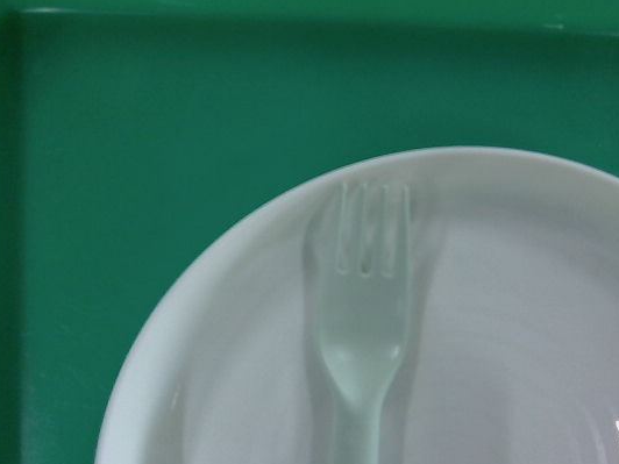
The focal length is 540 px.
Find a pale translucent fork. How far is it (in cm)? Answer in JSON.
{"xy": [364, 272], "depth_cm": 14.8}
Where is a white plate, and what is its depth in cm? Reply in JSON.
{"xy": [550, 404], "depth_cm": 15.3}
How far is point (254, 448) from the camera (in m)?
0.154
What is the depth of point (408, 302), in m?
0.150
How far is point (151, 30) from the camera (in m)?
0.152
